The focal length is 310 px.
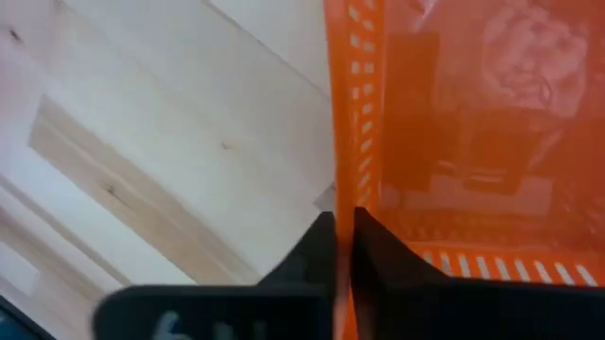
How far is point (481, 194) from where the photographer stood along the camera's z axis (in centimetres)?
11.9

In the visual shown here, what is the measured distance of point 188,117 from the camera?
0.149m

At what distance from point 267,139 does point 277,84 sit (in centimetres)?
2.5

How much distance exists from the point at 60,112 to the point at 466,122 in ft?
0.680

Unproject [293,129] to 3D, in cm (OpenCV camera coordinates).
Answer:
(-0.6, -1.9, 13.7)

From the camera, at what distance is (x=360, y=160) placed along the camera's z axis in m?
0.103

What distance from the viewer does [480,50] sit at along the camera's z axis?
0.338 ft

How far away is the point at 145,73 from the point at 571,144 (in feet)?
0.592

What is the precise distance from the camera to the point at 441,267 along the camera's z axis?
0.410 ft

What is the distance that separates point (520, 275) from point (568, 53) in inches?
3.25

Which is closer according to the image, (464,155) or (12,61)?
(464,155)

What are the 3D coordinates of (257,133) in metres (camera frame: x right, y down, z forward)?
(-0.023, -0.018, 0.142)

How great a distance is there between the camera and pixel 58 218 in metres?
0.204

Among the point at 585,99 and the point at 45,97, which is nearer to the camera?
the point at 585,99

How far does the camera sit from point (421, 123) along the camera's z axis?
0.379 ft

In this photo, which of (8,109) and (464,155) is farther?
(8,109)

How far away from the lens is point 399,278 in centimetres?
6.1

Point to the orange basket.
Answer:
(348,170)
